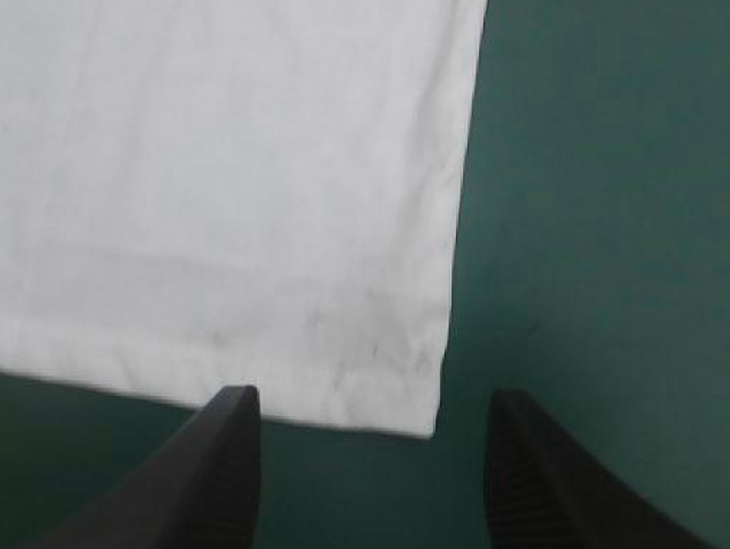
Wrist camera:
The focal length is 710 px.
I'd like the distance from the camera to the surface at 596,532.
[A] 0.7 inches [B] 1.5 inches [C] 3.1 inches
[C]
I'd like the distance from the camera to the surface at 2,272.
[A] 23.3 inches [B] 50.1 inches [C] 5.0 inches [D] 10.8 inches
[D]
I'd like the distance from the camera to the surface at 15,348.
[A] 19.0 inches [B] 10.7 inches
[B]
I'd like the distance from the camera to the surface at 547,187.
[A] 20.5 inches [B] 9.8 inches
[B]
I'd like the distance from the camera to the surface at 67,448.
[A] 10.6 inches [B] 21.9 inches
[A]
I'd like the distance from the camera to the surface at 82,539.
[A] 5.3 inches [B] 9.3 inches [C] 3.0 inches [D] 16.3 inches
[C]
